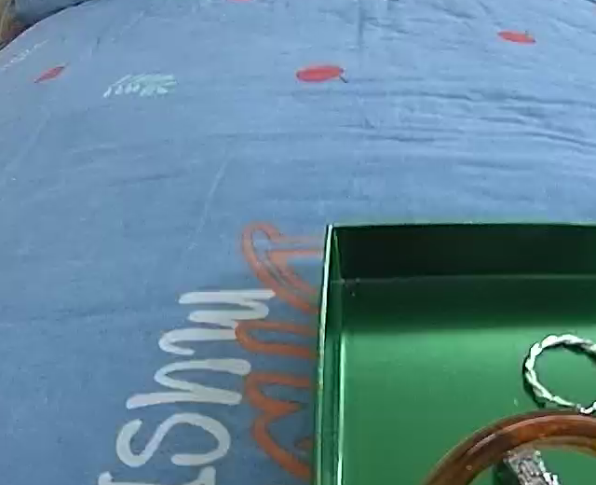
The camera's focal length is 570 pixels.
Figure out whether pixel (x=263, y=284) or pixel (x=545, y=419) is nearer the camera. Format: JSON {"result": "pixel (x=545, y=419)"}
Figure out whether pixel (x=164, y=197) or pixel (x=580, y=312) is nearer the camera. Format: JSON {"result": "pixel (x=580, y=312)"}
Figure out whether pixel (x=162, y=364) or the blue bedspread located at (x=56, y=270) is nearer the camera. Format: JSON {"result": "pixel (x=162, y=364)"}
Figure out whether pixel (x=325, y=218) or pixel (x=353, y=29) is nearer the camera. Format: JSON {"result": "pixel (x=325, y=218)"}
